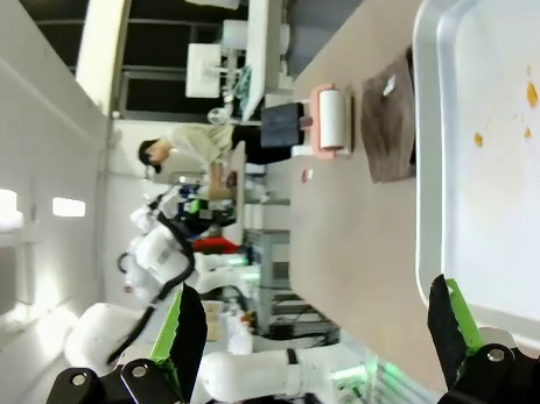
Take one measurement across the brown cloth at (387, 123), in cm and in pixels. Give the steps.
Physical size ≈ 16.7 cm
Edge pixels: (387, 66), (387, 182)
Size in the image = 182 - 66 = 116 px
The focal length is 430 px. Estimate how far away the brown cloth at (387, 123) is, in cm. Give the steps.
Distance = focal length * physical size / size in the image = 430 * 16.7 / 116 = 61.9 cm
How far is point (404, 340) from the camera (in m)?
0.537
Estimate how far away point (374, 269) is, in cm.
64.3
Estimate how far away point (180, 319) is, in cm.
11.7
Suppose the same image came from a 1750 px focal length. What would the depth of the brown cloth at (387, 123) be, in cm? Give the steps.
Distance = focal length * physical size / size in the image = 1750 * 16.7 / 116 = 251.9 cm
